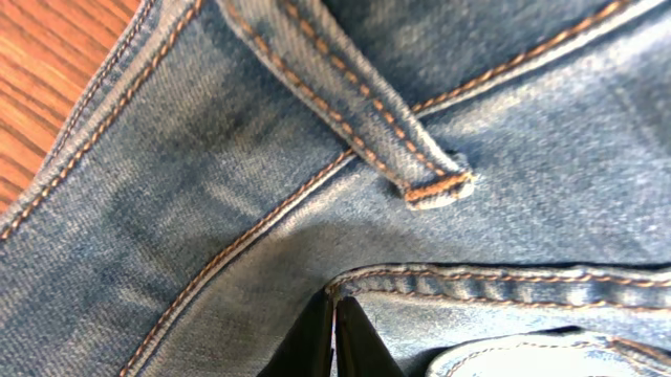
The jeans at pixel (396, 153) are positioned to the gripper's right.
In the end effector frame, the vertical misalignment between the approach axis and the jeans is 4 centimetres up.
